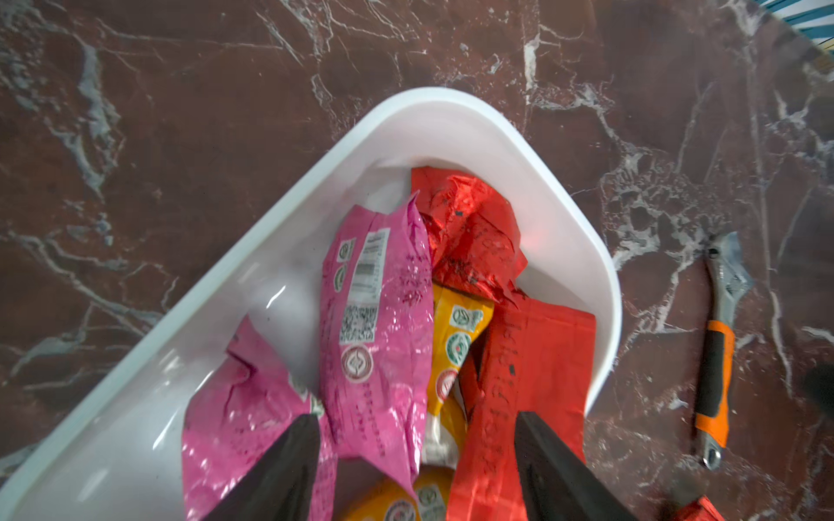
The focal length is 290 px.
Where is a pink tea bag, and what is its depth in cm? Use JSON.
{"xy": [378, 317], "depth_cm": 12.8}
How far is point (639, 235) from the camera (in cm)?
25.2
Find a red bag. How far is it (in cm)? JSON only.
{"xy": [479, 261], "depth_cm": 15.0}
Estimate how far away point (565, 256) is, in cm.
16.0
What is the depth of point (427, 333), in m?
0.137
